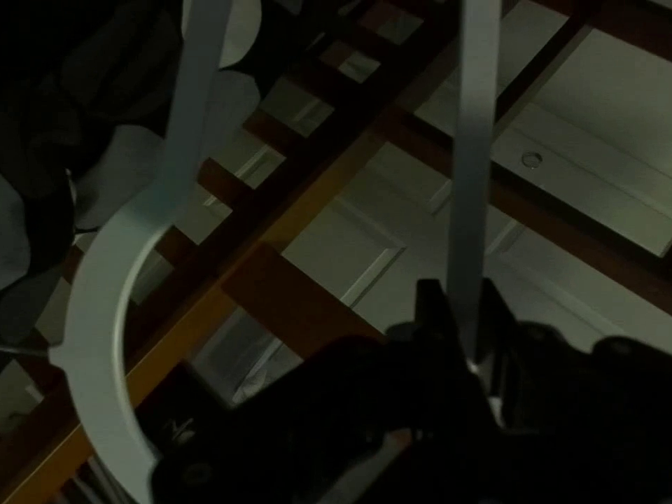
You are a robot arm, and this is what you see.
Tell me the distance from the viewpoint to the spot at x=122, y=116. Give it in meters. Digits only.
0.478
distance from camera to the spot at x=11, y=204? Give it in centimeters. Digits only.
45.2
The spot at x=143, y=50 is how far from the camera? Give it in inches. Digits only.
19.1
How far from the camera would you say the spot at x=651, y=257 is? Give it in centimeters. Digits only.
56.6
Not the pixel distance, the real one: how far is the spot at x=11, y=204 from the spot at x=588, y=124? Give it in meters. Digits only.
1.323
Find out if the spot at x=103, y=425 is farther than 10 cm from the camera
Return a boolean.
true
